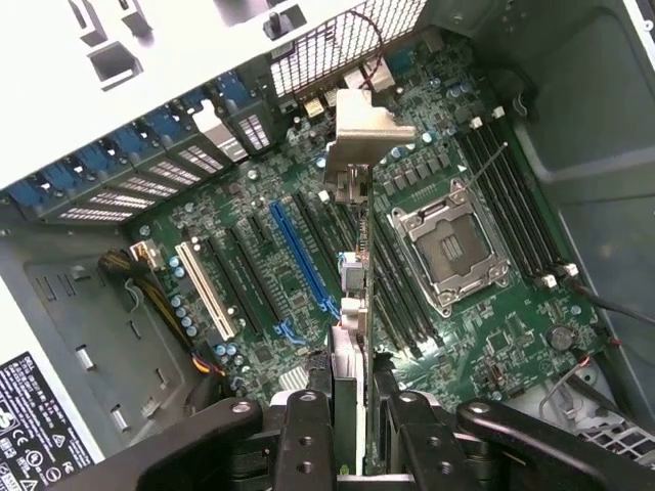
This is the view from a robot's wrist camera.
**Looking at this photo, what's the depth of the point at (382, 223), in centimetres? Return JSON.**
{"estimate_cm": 33.7}

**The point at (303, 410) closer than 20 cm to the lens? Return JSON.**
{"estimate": true}

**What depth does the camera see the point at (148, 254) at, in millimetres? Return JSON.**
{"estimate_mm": 309}

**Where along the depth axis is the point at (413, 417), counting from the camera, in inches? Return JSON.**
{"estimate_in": 4.1}

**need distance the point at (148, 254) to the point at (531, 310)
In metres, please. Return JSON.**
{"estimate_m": 0.319}

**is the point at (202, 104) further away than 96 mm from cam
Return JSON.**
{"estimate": true}

